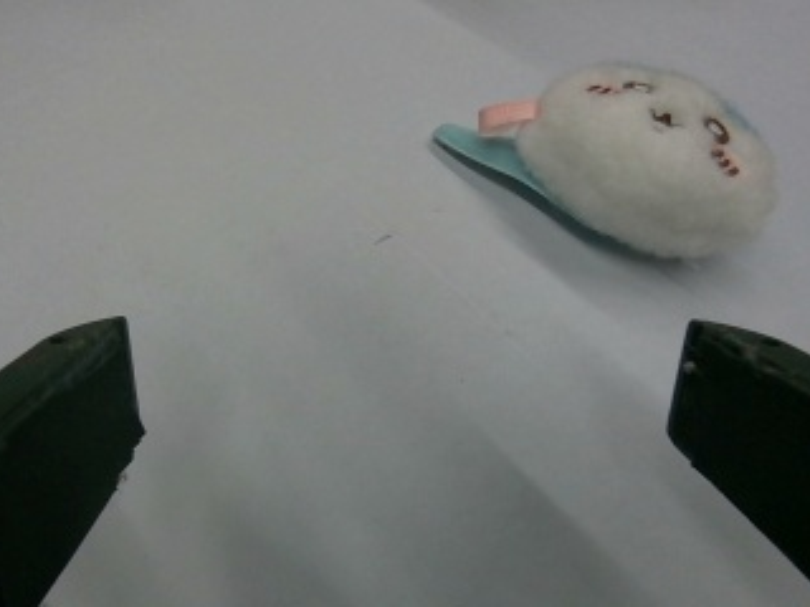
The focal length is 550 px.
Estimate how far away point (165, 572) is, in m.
0.107
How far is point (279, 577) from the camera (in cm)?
10.7
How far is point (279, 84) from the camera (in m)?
0.186
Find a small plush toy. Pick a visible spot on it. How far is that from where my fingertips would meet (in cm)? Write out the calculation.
Where the fingertips would meet: pixel (399, 334), depth ≈ 11.2 cm
Small plush toy: pixel (641, 155), depth ≈ 12.8 cm
Forward = object depth - fingertip depth = 12.8 - 11.2 = 1.6 cm
Right of the fingertips ≈ 5.8 cm
Down from the fingertips ≈ -4.1 cm
Straight-line distance = √(forward² + right² + down²) = √(1.6² + 5.8² + (-4.1)²) = 7.3 cm
